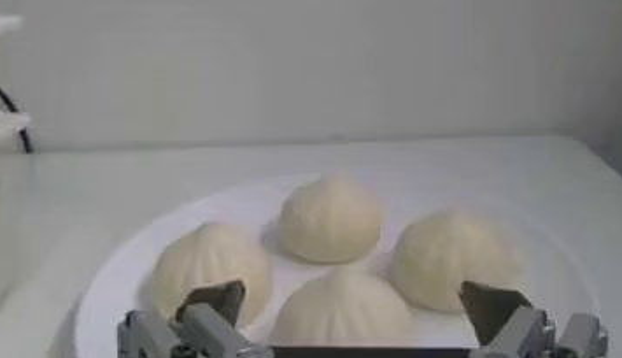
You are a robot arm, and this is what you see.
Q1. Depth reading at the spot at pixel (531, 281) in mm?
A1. About 389mm.

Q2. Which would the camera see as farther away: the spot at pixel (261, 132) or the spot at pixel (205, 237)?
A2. The spot at pixel (261, 132).

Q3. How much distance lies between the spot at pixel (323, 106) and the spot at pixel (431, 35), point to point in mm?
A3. About 142mm.

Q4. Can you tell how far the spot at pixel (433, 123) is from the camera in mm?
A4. About 657mm.

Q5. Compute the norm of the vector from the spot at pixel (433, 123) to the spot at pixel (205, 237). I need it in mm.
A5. About 369mm.

